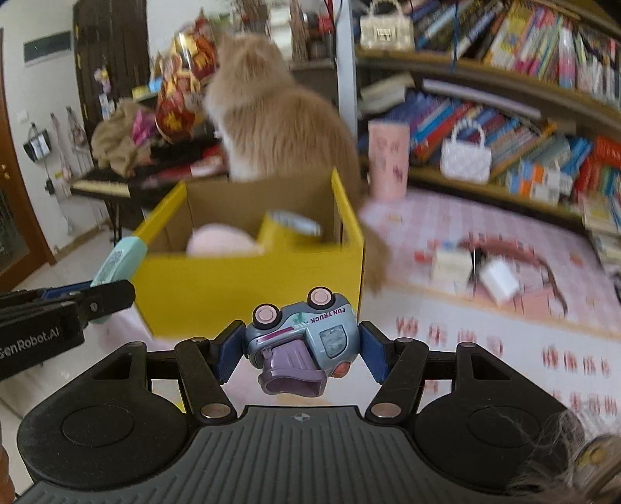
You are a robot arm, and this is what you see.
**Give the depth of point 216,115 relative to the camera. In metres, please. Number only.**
0.510

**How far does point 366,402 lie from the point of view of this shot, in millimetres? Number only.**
240

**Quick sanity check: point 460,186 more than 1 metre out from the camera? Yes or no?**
No

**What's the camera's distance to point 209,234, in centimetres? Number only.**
36.5

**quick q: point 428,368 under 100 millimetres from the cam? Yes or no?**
Yes

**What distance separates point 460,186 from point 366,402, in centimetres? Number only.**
56.4

